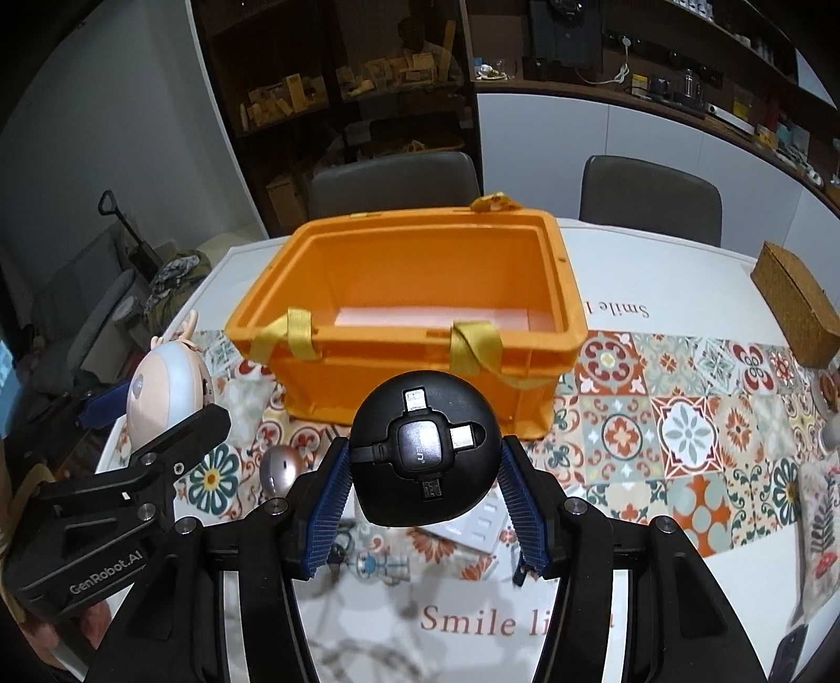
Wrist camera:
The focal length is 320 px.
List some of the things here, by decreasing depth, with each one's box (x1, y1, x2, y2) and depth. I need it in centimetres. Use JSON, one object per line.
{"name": "gray chair", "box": [309, 151, 480, 220], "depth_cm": 60.3}
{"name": "gray chair", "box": [579, 156, 722, 246], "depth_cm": 50.2}
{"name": "orange plastic crate", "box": [226, 208, 587, 439], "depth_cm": 41.4}
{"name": "white power strip", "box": [421, 491, 508, 554], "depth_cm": 24.6}
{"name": "pink computer mouse", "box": [127, 311, 214, 451], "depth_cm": 11.1}

